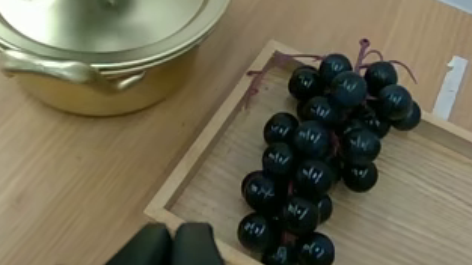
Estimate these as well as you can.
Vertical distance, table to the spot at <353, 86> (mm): 70
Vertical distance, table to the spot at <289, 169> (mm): 50
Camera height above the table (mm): 320
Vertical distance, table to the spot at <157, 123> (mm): 0
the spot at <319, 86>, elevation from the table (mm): 46
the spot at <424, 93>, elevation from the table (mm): 0
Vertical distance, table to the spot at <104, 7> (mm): 73
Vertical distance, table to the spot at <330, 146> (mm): 53
